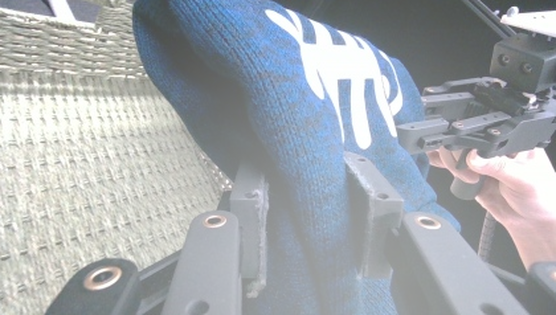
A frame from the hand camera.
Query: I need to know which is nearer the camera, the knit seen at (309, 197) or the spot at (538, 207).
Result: The knit seen at (309, 197).
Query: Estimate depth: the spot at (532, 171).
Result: 23.6 centimeters.
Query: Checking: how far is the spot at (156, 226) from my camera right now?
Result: 28.0 centimeters.
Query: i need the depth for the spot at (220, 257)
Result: 5.8 centimeters.
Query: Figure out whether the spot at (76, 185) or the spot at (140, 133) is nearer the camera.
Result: The spot at (76, 185).
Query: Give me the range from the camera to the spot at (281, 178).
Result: 8.5 centimeters.
